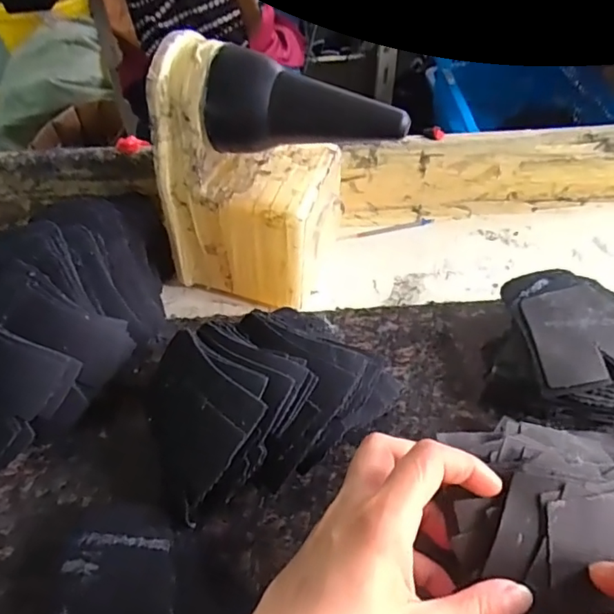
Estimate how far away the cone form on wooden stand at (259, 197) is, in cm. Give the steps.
Edge pixels: (225, 43), (225, 292)
True span ≈ 20.0 cm
Span in the image = 292 - 43 = 249 px
Focal length ≈ 540 px
Depth = focal length · true span / span in the image = 540 · 20.0 / 249 = 43.4 cm
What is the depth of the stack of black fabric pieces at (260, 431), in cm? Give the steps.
Edge pixels: (166, 479), (398, 382)
True span ≈ 16.4 cm
Span in the image = √((398 - 166)² + (479 - 382)²) = 251 px
Depth = focal length · true span / span in the image = 540 · 16.4 / 251 = 35.3 cm
